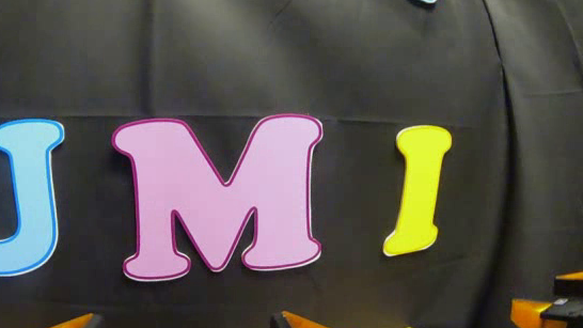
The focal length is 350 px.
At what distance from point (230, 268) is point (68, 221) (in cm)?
29.6

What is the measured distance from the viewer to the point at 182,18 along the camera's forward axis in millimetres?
522

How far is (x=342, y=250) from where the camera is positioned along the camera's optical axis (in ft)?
2.091

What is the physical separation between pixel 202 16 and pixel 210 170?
0.308 metres

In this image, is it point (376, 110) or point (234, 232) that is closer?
point (234, 232)

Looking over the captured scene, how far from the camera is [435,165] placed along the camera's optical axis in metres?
0.698

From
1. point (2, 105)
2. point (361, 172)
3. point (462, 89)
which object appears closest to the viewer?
point (2, 105)

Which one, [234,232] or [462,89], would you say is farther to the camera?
[462,89]

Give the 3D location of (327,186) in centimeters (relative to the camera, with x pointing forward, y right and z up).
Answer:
(61.5, 6.6, -4.5)

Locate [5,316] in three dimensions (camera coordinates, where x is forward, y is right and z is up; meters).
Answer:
(0.426, -0.525, -0.354)

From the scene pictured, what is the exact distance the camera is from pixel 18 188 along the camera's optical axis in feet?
1.406

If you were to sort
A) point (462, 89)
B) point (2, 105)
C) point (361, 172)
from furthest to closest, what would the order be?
point (462, 89) → point (361, 172) → point (2, 105)

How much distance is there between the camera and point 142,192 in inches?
19.94

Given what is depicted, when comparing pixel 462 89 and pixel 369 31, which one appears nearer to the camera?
pixel 369 31

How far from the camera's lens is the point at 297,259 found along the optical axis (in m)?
0.604

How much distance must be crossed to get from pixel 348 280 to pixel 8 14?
88.8cm

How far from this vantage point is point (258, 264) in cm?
58.0

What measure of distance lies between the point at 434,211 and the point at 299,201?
0.329 meters

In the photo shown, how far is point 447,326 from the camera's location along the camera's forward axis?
2.554 ft

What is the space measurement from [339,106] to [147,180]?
1.204 ft

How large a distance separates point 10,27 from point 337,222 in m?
0.737

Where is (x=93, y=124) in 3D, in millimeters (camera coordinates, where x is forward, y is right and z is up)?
(478, -314, 75)

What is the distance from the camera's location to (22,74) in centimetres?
42.7
